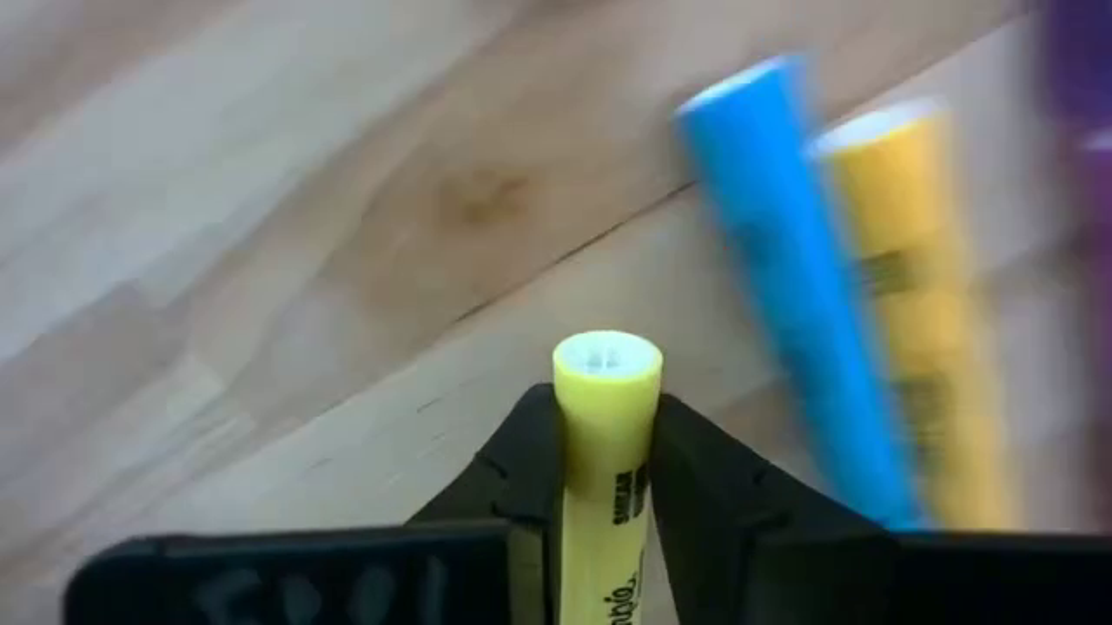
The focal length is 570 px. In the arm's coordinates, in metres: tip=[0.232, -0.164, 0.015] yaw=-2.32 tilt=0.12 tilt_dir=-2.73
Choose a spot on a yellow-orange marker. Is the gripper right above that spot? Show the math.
Yellow-orange marker: at (913, 297)
Where the gripper would land: (613, 415)
Offset right in the picture ≈ 0.053 m
Offset up in the picture ≈ 0.025 m
Picture right, in the arm's axes = (cos(yaw), sin(yaw)) = (cos(-2.32), sin(-2.32)) = (-0.681, -0.732)
Picture up, in the arm's axes = (-sin(yaw), cos(yaw)) = (0.732, -0.681)
Move = offset right × picture right + offset up × picture up = 0.053 × (-0.681, -0.732) + 0.025 × (0.732, -0.681) = (-0.018, -0.056) m
Goal = tip + move = (0.232, -0.164) + (-0.018, -0.056) = (0.214, -0.220) m
Distance to move = √((-0.018)² + (-0.056)²) = 0.059 m
Lined up (within 0.02 m)? 0.059 ≥ 0.02, so no
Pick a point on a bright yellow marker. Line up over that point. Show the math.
Bright yellow marker: at (605, 455)
Where the gripper would land: (613, 415)
Offset right in the picture ≈ -0.004 m
Offset up in the picture ≈ 0.004 m
Picture right, in the arm's axes = (cos(yaw), sin(yaw)) = (cos(-2.32), sin(-2.32)) = (-0.681, -0.732)
Picture up, in the arm's axes = (-sin(yaw), cos(yaw)) = (0.732, -0.681)
Move = offset right × picture right + offset up × picture up = -0.004 × (-0.681, -0.732) + 0.004 × (0.732, -0.681) = (0.006, 0.000) m
Goal = tip + move = (0.232, -0.164) + (0.006, 0.000) = (0.238, -0.164) m
Distance to move = √(0.006² + 0.000²) = 0.006 m
Lined up already (within 0.02 m)? 0.006 < 0.02, so yes
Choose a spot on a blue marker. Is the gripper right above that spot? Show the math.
Blue marker: at (798, 276)
Where the gripper would land: (613, 415)
Offset right in the picture ≈ 0.030 m
Offset up in the picture ≈ 0.029 m
Picture right, in the arm's axes = (cos(yaw), sin(yaw)) = (cos(-2.32), sin(-2.32)) = (-0.681, -0.732)
Picture up, in the arm's axes = (-sin(yaw), cos(yaw)) = (0.732, -0.681)
Move = offset right × picture right + offset up × picture up = 0.030 × (-0.681, -0.732) + 0.029 × (0.732, -0.681) = (0.001, -0.042) m
Goal = tip + move = (0.232, -0.164) + (0.001, -0.042) = (0.233, -0.206) m
Distance to move = √(0.001² + (-0.042)²) = 0.042 m
Lined up (within 0.02 m)? 0.042 ≥ 0.02, so no
